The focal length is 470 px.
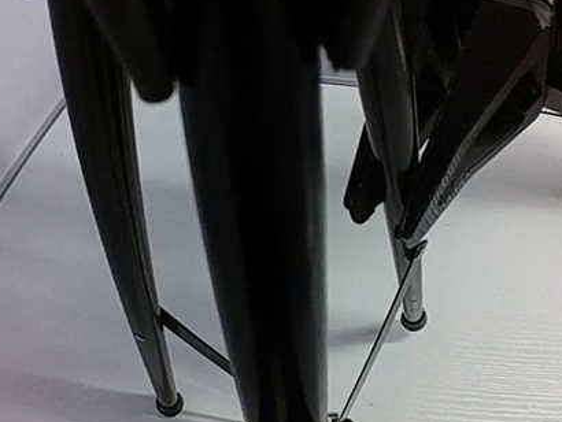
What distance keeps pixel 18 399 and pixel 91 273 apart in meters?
0.126

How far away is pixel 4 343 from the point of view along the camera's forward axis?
33.5 cm

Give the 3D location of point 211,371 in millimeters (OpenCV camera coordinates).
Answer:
(-50, 116, 322)

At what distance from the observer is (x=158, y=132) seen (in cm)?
49.5

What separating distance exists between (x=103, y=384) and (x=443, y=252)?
11.55 inches

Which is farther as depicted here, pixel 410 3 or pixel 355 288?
pixel 355 288

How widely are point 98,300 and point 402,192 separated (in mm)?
303

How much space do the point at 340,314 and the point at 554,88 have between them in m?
0.248

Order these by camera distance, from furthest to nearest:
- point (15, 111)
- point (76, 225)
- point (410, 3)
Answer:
point (15, 111) → point (76, 225) → point (410, 3)

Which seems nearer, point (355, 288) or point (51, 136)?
point (355, 288)

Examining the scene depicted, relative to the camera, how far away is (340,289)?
14.34 inches

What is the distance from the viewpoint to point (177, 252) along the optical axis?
0.391 m

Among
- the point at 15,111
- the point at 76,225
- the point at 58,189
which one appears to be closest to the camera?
the point at 76,225

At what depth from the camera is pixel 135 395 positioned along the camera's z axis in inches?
12.22

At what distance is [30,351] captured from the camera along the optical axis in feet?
1.087

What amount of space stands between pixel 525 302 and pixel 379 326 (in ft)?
0.420

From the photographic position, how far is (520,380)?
302 mm

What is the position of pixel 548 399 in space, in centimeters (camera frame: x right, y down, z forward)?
(19.8, 14.1, 28.9)

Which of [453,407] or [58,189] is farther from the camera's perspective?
[58,189]

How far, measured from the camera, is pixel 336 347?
0.332 m

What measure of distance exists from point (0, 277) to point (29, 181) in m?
0.123

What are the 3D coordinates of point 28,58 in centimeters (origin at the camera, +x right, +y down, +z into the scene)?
(-30.7, -18.3, 48.8)

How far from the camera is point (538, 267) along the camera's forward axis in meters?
0.364
